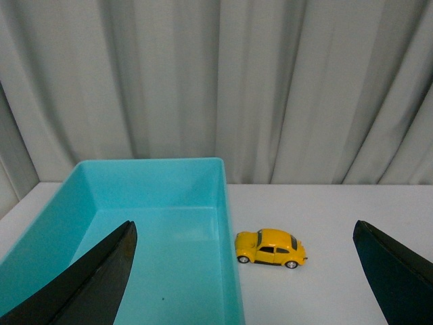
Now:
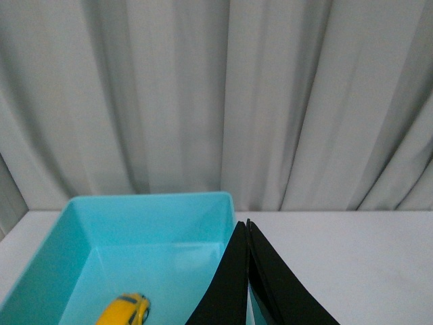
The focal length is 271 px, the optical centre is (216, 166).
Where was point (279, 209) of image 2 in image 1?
[269, 182]
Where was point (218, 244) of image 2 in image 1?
[211, 208]
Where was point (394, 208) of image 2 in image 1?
[376, 182]
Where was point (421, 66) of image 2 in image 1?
[390, 46]
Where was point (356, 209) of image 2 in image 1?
[341, 183]
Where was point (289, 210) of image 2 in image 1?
[279, 183]
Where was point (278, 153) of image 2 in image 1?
[266, 126]
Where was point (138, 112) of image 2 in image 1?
[141, 86]
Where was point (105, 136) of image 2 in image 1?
[111, 108]
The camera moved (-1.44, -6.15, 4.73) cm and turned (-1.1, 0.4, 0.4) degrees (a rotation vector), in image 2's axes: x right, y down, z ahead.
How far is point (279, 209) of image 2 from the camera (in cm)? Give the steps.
In image 1: (269, 182)
Lens distortion: small
With the camera's turn undone = (269, 182) rotated by (1.1, -0.4, -0.4) degrees = (267, 176)
Disparity in y = 176 - 209 = -33 px
Pixels from centre = 176 - 166 = 10 px
Depth = (focal length * move down - pixels from centre * move ahead) / disparity = (271 * (-6.15) - 10 * 4.73) / (-33) = (-1666.65 - 47.3) / (-33) = -1713.95 / (-33) = 51.9 cm
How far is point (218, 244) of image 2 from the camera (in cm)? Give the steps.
In image 1: (211, 208)
Lens distortion: small
With the camera's turn undone = (211, 208) rotated by (1.1, -0.4, -0.4) degrees = (209, 203)
Disparity in y = 203 - 244 = -41 px
Pixels from centre = 203 - 166 = 37 px
Depth = (focal length * move down - pixels from centre * move ahead) / disparity = (271 * (-6.15) - 37 * 4.73) / (-41) = (-1666.65 - 175.01) / (-41) = -1841.66 / (-41) = 44.9 cm
